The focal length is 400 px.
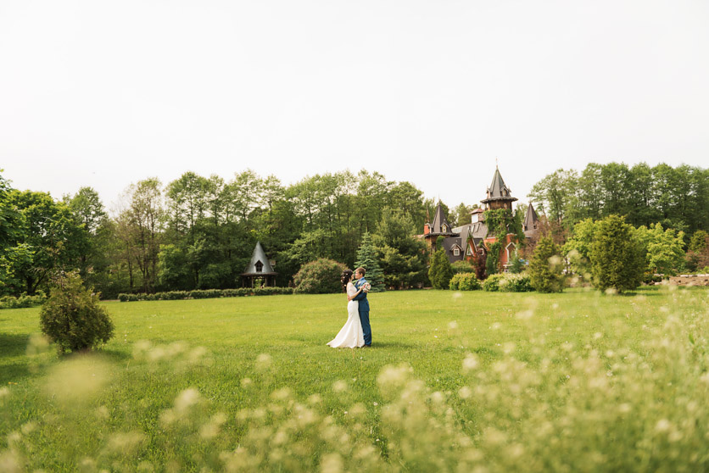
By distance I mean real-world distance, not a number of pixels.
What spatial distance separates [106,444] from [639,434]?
4.75 meters

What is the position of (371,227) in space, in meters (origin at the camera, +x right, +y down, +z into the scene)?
(2.19, -1.18, 52.59)

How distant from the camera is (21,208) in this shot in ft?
116

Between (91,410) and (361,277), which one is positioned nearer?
(91,410)

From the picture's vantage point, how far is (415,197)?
64.5 metres

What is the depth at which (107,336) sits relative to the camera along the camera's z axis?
9.34 meters

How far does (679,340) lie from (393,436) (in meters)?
2.89

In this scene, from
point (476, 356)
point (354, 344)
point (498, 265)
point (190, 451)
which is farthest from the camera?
point (498, 265)

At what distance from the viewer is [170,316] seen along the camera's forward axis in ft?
61.0

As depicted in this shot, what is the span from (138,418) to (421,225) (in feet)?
194

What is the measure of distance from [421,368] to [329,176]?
145 feet

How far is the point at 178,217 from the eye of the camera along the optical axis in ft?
149

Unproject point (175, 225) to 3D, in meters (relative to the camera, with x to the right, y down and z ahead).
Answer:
(-20.54, -1.31, 45.56)

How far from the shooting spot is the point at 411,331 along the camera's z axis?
11766mm

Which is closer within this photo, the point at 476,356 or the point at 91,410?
the point at 91,410

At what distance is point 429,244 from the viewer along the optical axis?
4822cm

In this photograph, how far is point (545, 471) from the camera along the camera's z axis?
1.59 m

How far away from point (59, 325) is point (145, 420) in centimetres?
536

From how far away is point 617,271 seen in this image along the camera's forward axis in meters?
19.4

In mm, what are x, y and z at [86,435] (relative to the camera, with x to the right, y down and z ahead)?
(-3060, 2267, 4535)

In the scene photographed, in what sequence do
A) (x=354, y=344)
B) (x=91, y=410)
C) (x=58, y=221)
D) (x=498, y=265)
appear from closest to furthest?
(x=91, y=410), (x=354, y=344), (x=58, y=221), (x=498, y=265)

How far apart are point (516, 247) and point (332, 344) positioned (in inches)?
1583

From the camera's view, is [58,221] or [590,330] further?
[58,221]
